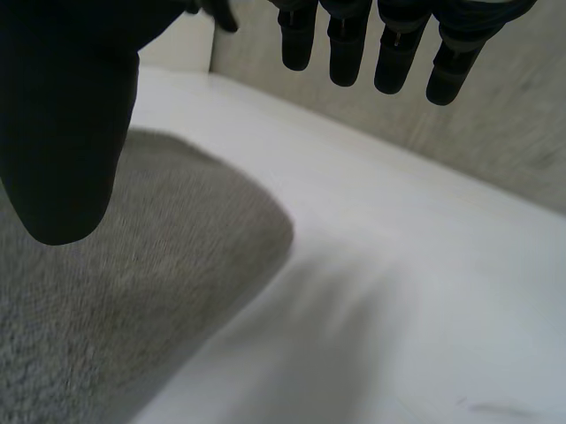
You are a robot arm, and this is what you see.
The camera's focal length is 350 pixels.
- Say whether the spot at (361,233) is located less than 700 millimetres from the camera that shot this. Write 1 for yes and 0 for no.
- 1
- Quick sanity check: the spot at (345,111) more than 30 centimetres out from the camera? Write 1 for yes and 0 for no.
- 1
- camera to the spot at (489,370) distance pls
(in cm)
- Roughly 21.9 centimetres
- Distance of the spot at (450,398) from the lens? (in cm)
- Roughly 19.4 centimetres
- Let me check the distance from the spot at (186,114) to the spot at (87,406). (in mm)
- Roughly 463 millimetres
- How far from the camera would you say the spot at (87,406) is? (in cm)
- Roughly 14.1 centimetres
